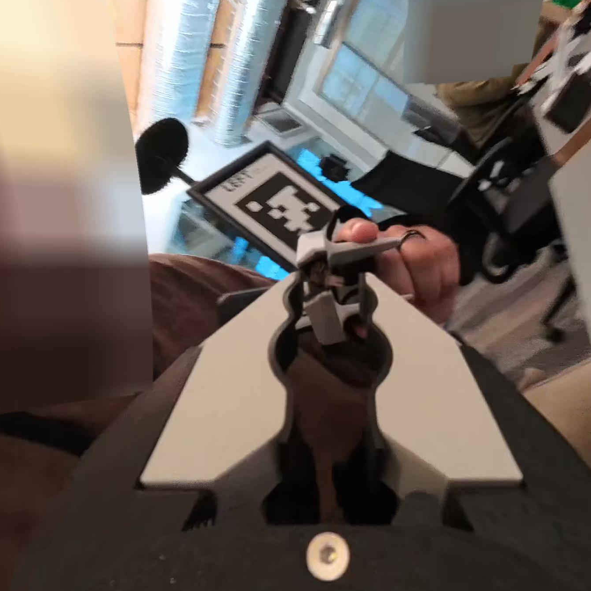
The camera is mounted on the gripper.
From the lens, the spot at pixel x=227, y=161 is about 12.5 ft away.
Comparing the spot at pixel x=266, y=78 and the spot at pixel x=522, y=121, the more distant object is the spot at pixel x=266, y=78.
From the viewpoint of this photo, the spot at pixel x=206, y=122 is 13.6 ft away.
Of the spot at pixel x=521, y=290 and the spot at pixel x=314, y=270, the one with the larger depth is the spot at pixel x=521, y=290.
The scene depth at the spot at pixel x=477, y=339 is 6.6 ft.
